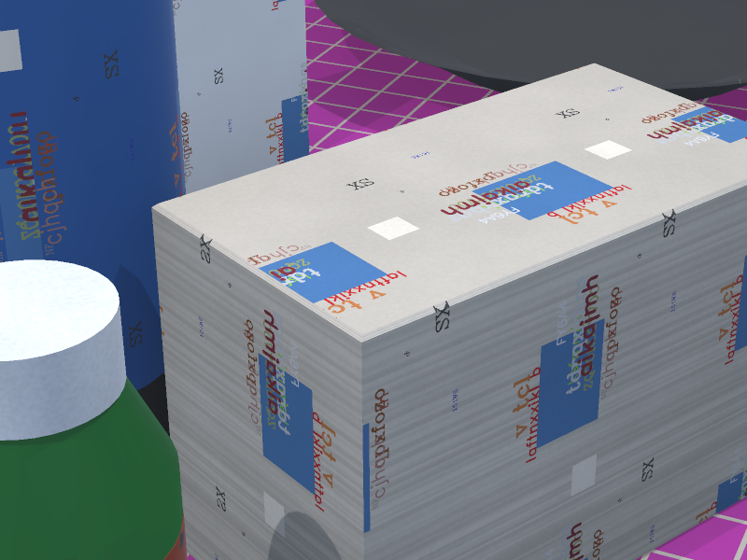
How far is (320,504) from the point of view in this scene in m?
0.286

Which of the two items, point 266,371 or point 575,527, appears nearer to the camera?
point 266,371

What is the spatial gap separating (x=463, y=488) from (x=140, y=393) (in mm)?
71

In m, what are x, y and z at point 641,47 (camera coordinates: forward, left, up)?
(0.590, -0.098, 0.085)

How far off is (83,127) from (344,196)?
0.050 m

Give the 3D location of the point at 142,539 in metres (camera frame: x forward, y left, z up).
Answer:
(0.240, 0.034, -0.038)

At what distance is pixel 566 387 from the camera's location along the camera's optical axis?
29.8 centimetres

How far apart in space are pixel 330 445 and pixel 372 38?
0.952ft

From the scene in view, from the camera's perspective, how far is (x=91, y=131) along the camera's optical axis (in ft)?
0.952

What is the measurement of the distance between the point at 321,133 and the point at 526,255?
257 millimetres

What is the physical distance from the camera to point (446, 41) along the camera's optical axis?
23.49 inches

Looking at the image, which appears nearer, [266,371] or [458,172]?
[266,371]

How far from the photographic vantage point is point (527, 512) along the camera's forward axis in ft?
1.001

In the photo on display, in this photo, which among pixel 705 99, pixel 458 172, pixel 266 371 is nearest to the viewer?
pixel 266 371

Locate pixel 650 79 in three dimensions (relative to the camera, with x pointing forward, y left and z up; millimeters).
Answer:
(562, -96, 69)

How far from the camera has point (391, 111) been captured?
549 millimetres

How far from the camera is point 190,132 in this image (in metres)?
0.482

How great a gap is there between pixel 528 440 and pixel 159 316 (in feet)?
0.255

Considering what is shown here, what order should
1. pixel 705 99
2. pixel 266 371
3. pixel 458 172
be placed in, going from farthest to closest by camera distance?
pixel 705 99
pixel 458 172
pixel 266 371

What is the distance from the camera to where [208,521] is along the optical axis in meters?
0.325

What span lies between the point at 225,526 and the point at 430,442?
0.060 metres

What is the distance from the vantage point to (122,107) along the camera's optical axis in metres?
0.294

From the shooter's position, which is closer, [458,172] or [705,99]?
[458,172]
